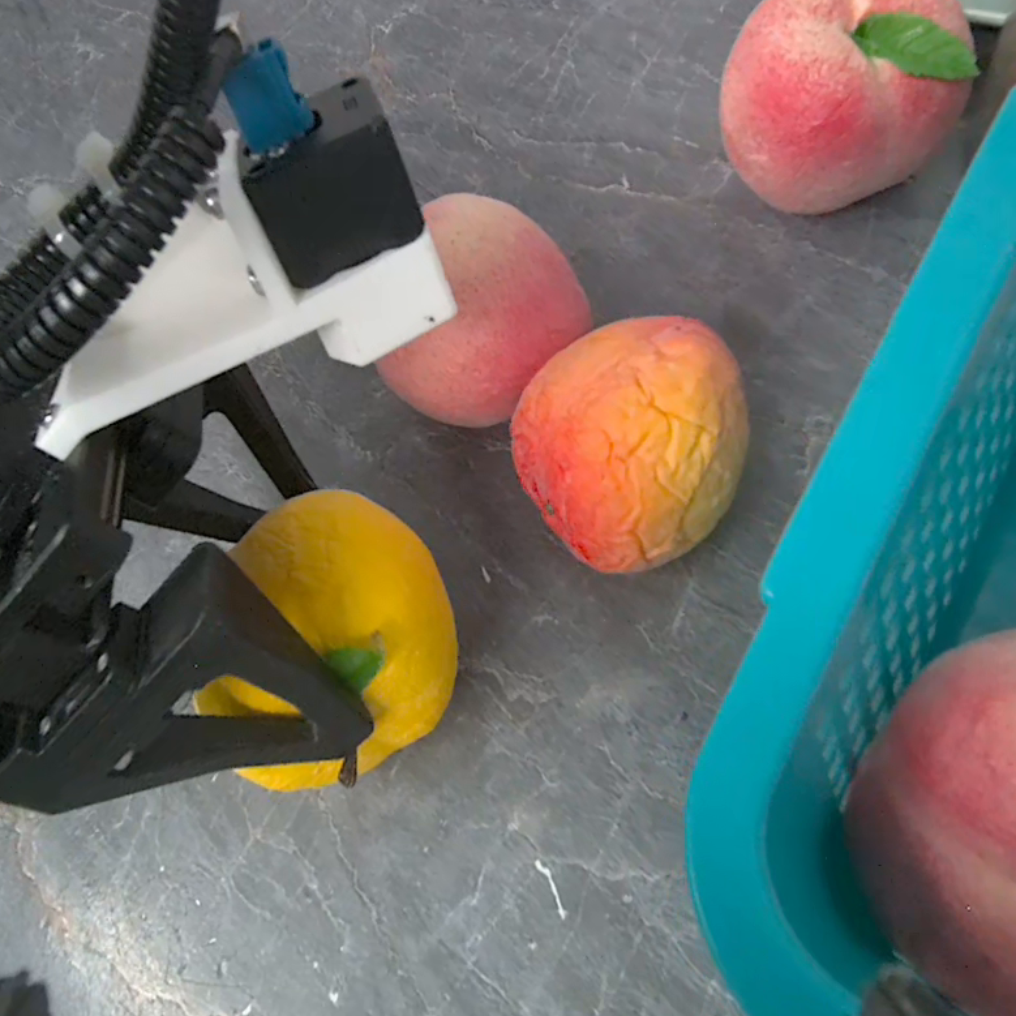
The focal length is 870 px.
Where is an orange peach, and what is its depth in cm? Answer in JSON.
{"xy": [627, 423], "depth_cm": 23.8}
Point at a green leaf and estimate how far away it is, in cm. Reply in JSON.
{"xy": [914, 42], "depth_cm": 27.3}
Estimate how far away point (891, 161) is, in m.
0.289
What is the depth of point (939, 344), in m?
0.185
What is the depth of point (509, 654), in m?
0.284
